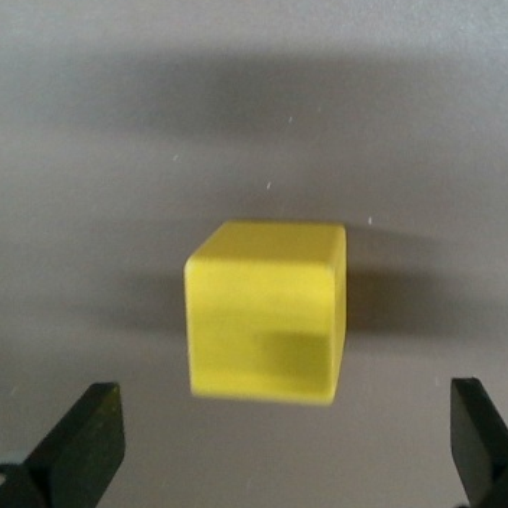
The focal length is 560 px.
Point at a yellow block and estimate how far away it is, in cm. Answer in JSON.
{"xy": [264, 280], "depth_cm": 18.2}
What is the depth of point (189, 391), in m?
0.250
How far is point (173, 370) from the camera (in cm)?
24.9
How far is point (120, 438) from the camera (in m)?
0.148
